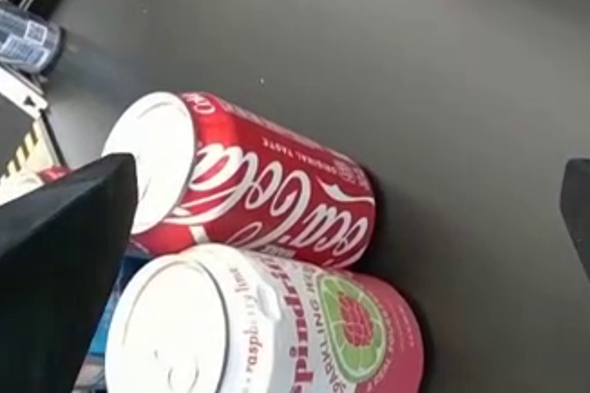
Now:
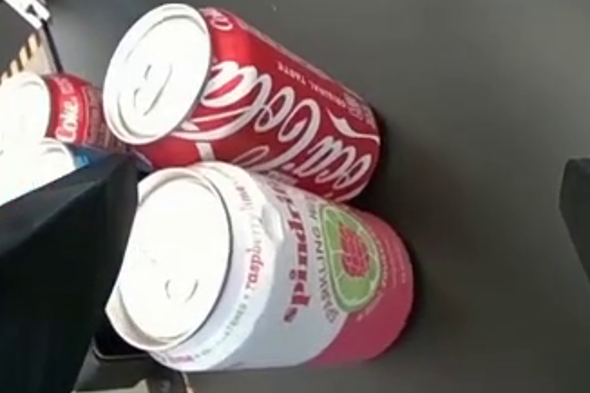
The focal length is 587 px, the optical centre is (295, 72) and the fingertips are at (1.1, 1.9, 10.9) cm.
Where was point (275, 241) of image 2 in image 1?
[273, 320]
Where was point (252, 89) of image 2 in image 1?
[239, 169]
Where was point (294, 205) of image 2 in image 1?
[289, 280]
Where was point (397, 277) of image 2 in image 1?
[404, 341]
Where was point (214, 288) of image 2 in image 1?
[215, 375]
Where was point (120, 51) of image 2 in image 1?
[110, 143]
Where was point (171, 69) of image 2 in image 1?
[158, 157]
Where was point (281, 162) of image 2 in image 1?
[276, 235]
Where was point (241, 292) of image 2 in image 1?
[242, 376]
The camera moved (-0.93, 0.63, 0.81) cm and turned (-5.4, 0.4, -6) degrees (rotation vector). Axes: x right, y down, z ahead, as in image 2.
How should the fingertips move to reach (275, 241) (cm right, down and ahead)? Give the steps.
Match in image 1: (273, 320)
Lens distortion: small
Corrected for the turn = (273, 320) rotated by (5.4, -0.4, 6) degrees = (248, 254)
Parallax in x = 248 - 275 = -27 px
Pixels from centre = 248 - 295 = -47 px
Depth = (focal length × move right - pixels from centre × move ahead) / parallax = (587 × (-0.93) - (-47) × 0.81) / (-27) = (-545.91 - (-38.07)) / (-27) = -507.84 / (-27) = 18.8 cm
Right of the camera = (x - centre x) × depth / focal length = (275 - 295) × 18.8 / 587 = -0.6 cm
Down from the camera = (y - centre y) × depth / focal length = (241 - 72) × 18.8 / 587 = 5.4 cm
Offset = (right, down, depth) - fingertips = (-0.6, 5.4, 18.8) - (1.1, 1.9, 10.9) = (-1.7, 3.5, 7.9) cm
Would closing now pinch that exact spot? no
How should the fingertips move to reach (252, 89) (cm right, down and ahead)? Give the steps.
Match in image 1: (239, 169)
Lens distortion: small
Corrected for the turn = (239, 169) rotated by (5.4, -0.4, 6) degrees = (229, 107)
Parallax in x = 229 - 252 = -23 px
Pixels from centre = 229 - 295 = -66 px
Depth = (focal length × move right - pixels from centre × move ahead) / parallax = (587 × (-0.93) - (-66) × 0.81) / (-23) = (-545.91 - (-53.46)) / (-23) = -492.45 / (-23) = 21.4 cm
Right of the camera = (x - centre x) × depth / focal length = (252 - 295) × 21.4 / 587 = -1.6 cm
Down from the camera = (y - centre y) × depth / focal length = (89 - 72) × 21.4 / 587 = 0.6 cm
Offset = (right, down, depth) - fingertips = (-1.6, 0.6, 21.4) - (1.1, 1.9, 10.9) = (-2.7, -1.3, 10.5) cm
Would closing now pinch that exact spot? no
